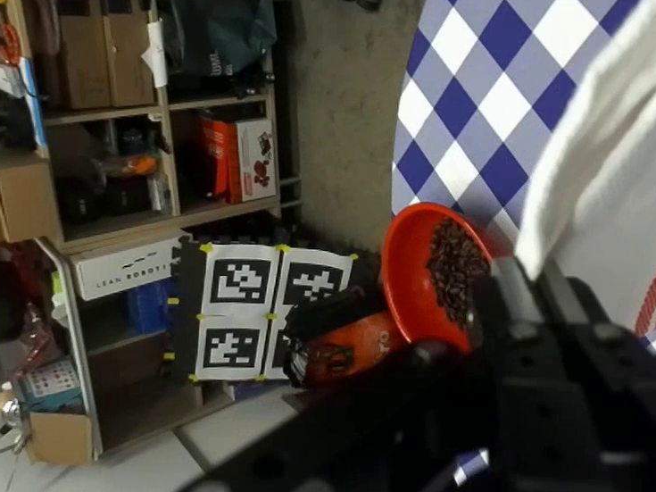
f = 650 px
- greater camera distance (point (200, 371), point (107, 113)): point (200, 371)
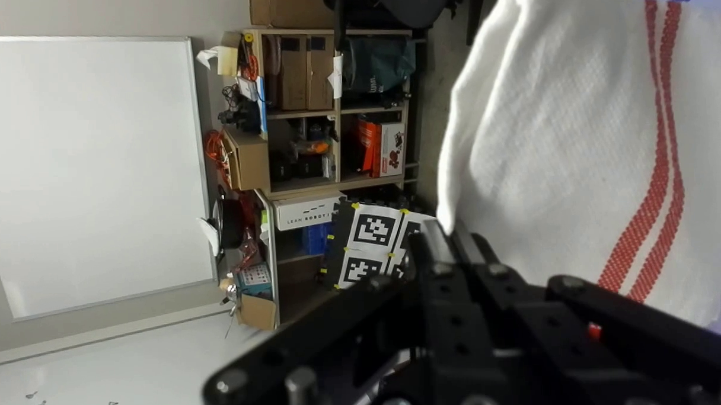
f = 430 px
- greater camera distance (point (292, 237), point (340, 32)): point (292, 237)
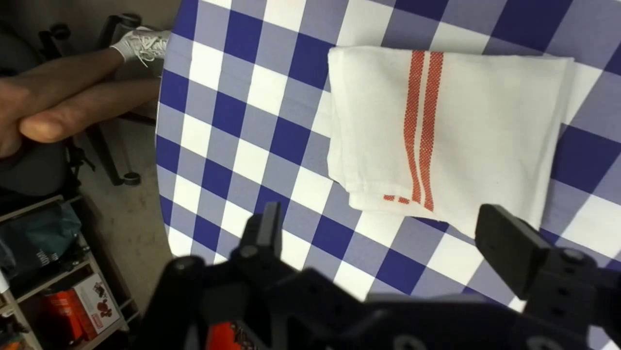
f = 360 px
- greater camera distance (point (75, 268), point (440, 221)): point (75, 268)
